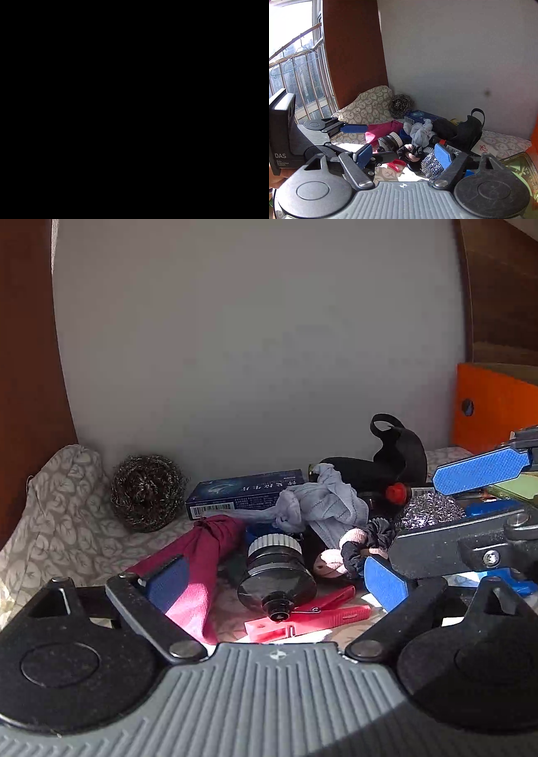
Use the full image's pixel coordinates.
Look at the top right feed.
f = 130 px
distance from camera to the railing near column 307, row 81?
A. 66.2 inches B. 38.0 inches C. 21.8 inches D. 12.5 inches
B

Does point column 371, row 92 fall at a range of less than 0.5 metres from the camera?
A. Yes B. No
A

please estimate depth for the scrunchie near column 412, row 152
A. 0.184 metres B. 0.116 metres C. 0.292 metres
A

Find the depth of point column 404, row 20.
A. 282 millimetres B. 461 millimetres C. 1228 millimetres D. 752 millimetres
A

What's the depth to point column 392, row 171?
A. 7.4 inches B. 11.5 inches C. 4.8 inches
A

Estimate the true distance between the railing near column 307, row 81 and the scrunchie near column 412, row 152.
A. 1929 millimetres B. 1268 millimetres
B

